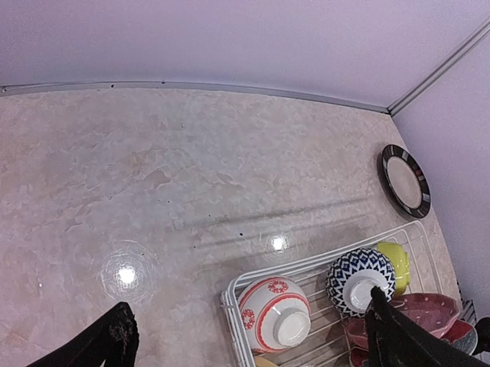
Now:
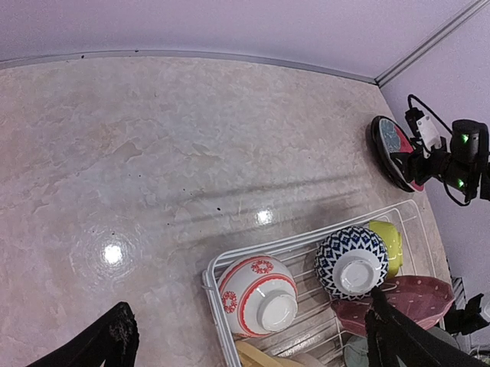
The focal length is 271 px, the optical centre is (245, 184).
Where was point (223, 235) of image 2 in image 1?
[244, 258]
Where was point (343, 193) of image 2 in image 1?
[356, 219]
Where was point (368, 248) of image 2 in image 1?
[376, 268]
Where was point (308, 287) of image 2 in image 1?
[320, 306]
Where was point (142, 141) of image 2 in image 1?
[170, 170]
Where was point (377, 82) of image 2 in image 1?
[389, 112]
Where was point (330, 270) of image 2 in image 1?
[340, 289]
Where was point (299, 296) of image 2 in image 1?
[312, 314]
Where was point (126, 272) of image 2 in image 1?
[154, 290]
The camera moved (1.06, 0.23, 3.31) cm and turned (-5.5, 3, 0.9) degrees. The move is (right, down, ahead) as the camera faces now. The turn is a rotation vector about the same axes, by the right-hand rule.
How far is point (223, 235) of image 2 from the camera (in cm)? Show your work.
In image 1: (244, 258)
Lens distortion: small
With the camera's turn undone = (244, 258) rotated by (5.5, -3, -0.9) degrees = (231, 231)
Shift in x = 231 − 223 = 8 px, too small to triangulate
Depth by eye ≈ 37.7 cm
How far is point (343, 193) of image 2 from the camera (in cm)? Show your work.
In image 1: (356, 219)
Lens distortion: too large to triangulate
Depth by eye ≈ 51.6 cm
